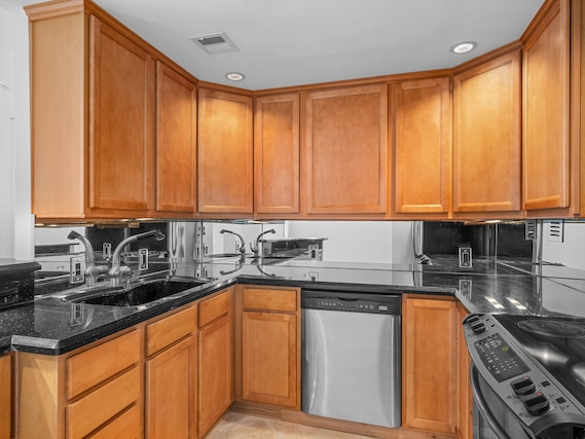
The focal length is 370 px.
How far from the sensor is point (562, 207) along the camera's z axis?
5.64ft

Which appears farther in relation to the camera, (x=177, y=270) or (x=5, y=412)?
(x=177, y=270)

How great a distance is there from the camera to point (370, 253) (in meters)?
2.92

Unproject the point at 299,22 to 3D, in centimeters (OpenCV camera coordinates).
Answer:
(4, -105, 198)

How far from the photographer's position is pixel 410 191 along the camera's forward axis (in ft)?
8.65

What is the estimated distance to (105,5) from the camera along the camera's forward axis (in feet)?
6.00

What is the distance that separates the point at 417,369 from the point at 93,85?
7.67 ft

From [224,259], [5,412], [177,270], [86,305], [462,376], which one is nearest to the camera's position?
[5,412]

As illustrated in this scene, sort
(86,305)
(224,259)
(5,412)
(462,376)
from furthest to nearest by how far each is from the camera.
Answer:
(224,259)
(462,376)
(86,305)
(5,412)

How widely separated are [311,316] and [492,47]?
77.8 inches

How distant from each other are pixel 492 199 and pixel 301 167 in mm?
1323

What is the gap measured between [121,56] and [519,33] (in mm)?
2216

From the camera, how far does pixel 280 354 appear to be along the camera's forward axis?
7.94 ft

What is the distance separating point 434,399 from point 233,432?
48.5 inches

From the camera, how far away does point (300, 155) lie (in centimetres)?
286

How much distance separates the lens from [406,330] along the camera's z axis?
219cm

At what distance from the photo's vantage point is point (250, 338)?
248cm

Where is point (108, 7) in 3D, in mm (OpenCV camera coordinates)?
(-920, -1058, 1847)

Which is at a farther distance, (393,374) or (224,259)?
(224,259)

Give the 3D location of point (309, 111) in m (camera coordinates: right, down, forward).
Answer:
(0.13, -0.82, 2.83)

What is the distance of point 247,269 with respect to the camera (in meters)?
2.76

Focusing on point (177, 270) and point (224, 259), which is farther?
point (224, 259)

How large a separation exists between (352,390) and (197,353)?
3.15 feet
